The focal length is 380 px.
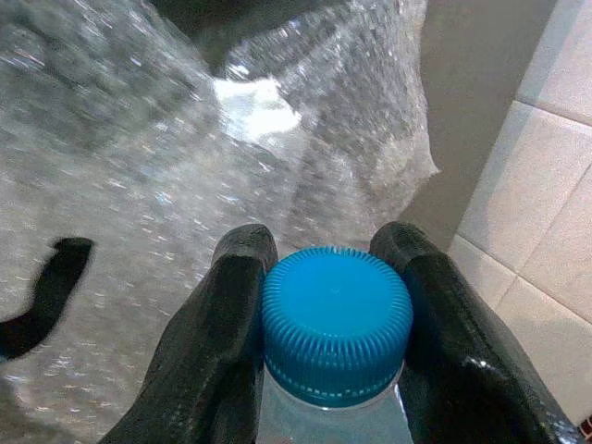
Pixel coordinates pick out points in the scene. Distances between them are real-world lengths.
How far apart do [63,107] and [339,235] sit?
0.152 metres

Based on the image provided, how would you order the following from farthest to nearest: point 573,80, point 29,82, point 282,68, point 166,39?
point 573,80 > point 282,68 > point 166,39 > point 29,82

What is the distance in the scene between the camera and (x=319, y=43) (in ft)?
0.648

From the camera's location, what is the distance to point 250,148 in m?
0.158

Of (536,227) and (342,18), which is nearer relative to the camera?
(342,18)

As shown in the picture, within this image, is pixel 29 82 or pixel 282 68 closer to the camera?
pixel 29 82

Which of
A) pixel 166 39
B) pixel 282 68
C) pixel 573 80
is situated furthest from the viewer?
pixel 573 80

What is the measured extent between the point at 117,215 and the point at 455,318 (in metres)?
0.119

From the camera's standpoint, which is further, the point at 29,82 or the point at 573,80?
the point at 573,80

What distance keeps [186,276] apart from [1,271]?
0.062m

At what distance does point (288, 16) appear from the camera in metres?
0.193

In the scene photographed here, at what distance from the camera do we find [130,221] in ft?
0.455

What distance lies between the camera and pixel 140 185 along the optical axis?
0.137 m

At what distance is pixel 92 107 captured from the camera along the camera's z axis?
12.2cm

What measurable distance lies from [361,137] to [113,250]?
159 mm

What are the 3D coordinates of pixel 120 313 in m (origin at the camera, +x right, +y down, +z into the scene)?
(-0.070, 0.039, 0.150)

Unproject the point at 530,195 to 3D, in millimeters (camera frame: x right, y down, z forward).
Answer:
(333, -30, 528)

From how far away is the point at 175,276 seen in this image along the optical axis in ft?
0.505

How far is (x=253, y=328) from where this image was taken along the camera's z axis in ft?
0.206

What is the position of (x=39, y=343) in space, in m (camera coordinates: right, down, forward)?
(-0.093, 0.046, 0.135)

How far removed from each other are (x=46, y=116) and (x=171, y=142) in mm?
39

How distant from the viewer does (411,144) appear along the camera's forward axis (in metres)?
0.266

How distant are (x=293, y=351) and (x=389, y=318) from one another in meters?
0.018
